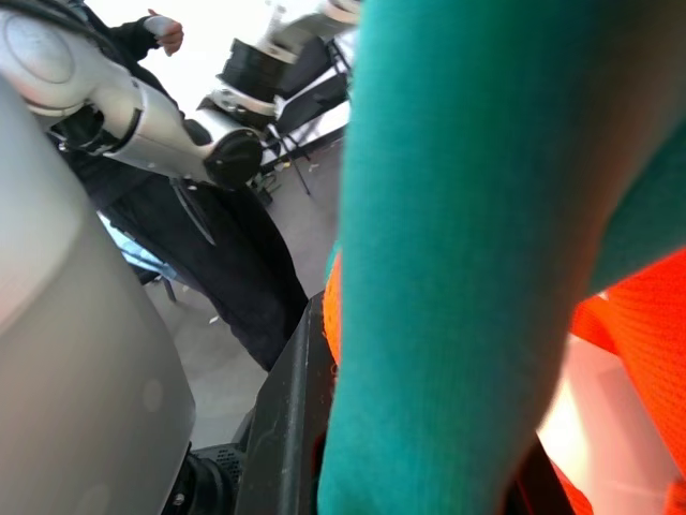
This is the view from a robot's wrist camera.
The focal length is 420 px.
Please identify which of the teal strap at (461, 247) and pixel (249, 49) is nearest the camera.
the teal strap at (461, 247)
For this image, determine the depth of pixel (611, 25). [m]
0.044 metres
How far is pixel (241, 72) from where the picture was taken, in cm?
37.0 centimetres
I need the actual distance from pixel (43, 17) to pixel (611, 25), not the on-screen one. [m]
0.315 metres
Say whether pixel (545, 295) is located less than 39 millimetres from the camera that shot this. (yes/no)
no
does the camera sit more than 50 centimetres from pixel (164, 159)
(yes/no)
no
